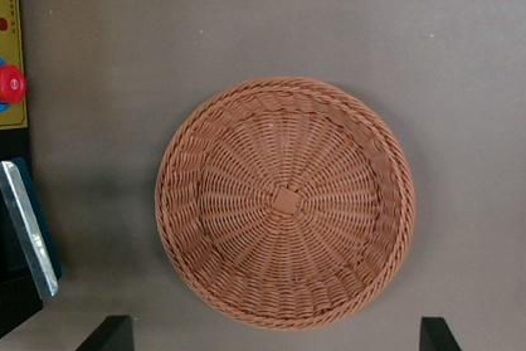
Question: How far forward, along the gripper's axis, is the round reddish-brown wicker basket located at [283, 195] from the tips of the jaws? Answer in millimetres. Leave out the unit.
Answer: 417

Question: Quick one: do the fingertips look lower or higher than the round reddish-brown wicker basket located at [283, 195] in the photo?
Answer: lower

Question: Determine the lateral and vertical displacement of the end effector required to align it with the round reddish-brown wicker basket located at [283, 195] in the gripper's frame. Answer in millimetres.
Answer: 25 left and 51 down

